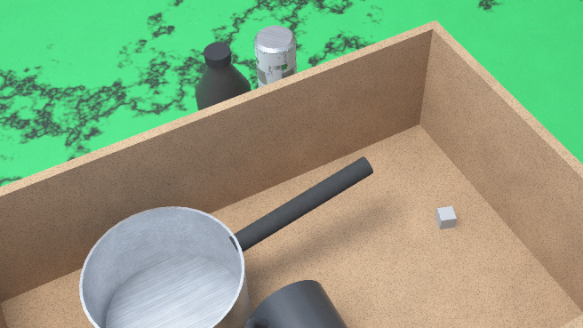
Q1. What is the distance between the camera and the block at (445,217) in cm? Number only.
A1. 87.7

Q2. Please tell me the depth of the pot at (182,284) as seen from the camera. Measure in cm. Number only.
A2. 84.9

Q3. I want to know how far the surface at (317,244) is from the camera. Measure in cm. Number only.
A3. 88.3

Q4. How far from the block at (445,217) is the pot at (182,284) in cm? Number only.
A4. 32.2

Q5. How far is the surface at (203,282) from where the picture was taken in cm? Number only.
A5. 85.0

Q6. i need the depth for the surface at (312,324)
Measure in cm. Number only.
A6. 71.8

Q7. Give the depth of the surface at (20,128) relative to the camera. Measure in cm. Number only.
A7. 102.9

